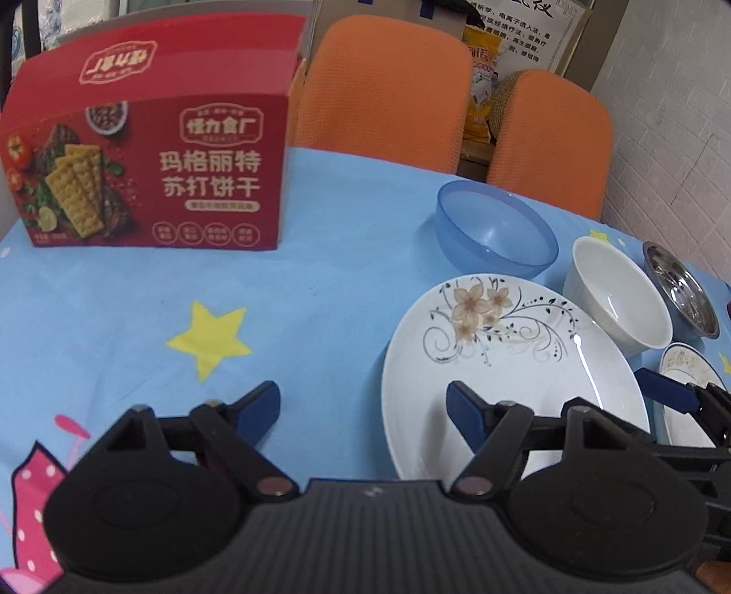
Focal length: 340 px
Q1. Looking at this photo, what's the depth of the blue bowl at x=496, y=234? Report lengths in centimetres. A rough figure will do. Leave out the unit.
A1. 28

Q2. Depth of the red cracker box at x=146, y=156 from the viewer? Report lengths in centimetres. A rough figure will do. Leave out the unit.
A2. 15

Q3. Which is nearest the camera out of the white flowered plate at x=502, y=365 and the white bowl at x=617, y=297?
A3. white flowered plate

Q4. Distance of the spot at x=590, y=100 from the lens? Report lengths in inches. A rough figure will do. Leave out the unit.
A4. 25

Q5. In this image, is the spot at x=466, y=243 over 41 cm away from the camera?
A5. no

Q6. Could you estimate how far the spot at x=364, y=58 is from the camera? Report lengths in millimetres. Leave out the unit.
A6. 570

